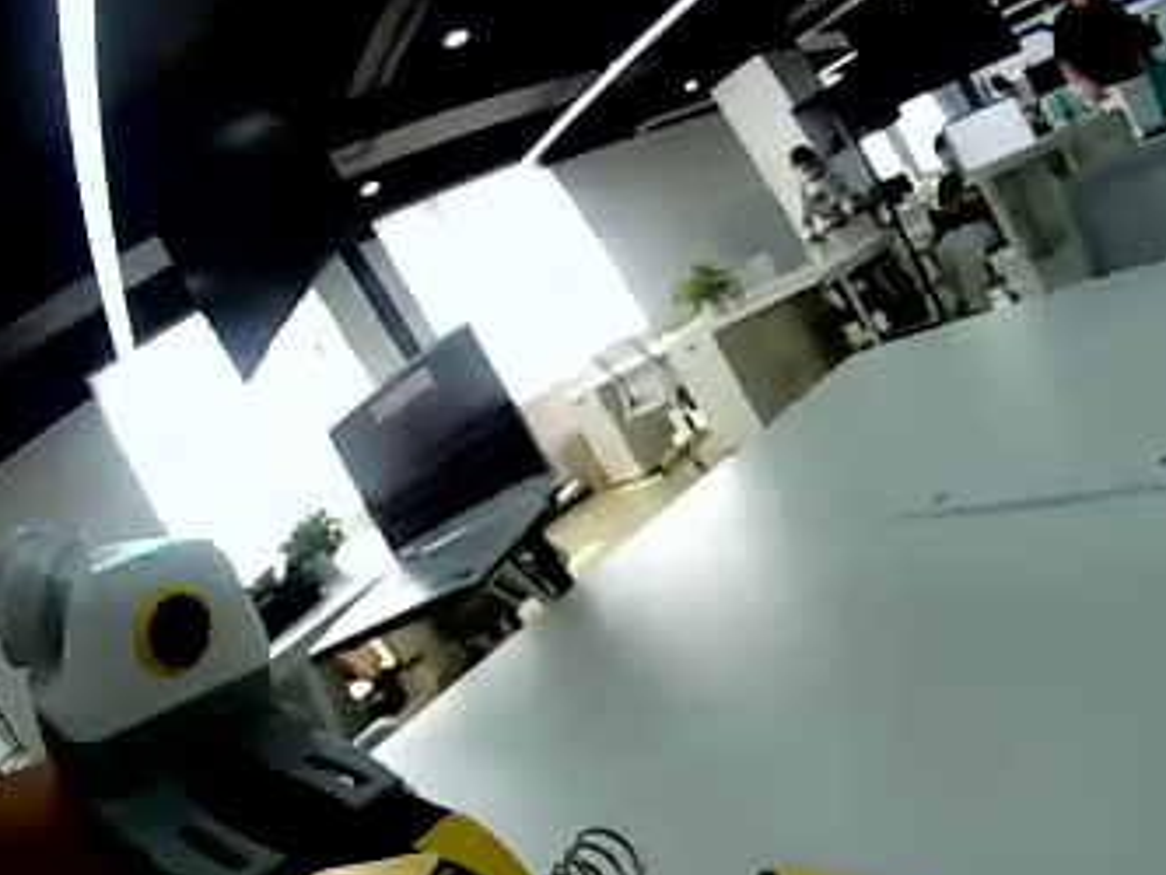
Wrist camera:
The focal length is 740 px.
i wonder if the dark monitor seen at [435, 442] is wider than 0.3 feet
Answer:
yes
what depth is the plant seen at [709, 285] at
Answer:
~14.7 feet
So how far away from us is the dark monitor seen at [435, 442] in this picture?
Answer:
~3.4 feet
